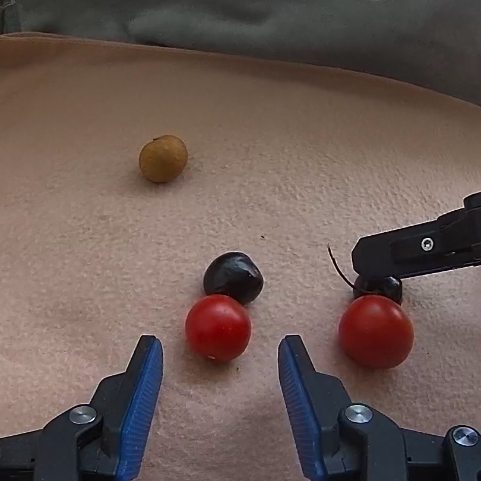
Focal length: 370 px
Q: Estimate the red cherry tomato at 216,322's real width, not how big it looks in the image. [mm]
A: 25
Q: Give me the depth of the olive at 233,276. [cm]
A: 14.9
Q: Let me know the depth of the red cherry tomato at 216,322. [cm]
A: 13.0
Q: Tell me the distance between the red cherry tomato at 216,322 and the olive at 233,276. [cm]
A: 2.5
